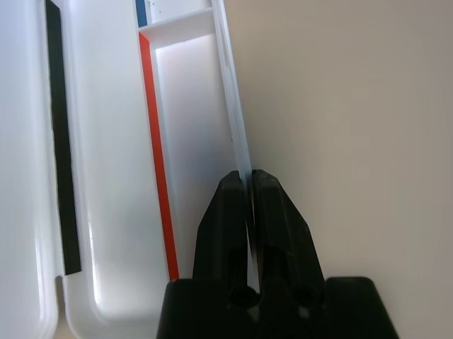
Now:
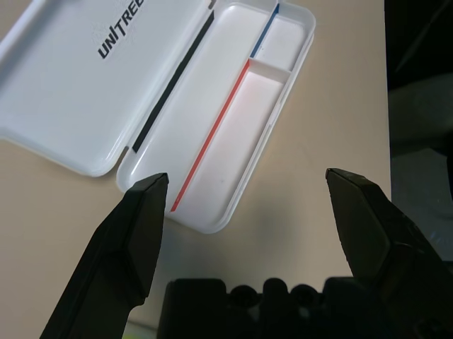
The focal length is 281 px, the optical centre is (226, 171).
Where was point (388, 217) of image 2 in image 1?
on the gripper
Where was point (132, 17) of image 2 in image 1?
out of view
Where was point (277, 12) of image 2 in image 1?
out of view
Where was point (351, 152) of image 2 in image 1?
out of view
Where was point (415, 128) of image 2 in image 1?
out of view
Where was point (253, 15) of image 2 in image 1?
out of view
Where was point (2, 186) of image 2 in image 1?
out of view
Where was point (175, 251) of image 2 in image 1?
out of view
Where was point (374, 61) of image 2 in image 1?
out of view
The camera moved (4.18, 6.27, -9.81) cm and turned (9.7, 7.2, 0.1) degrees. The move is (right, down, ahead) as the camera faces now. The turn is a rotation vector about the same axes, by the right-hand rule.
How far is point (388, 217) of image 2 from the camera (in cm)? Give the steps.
Same point in image 1: it moves with the camera, so can't triangulate
Depth ≈ 8.2 cm
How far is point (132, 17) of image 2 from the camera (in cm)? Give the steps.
Same point in image 1: out of view, so can't triangulate
Depth ≈ 19.2 cm
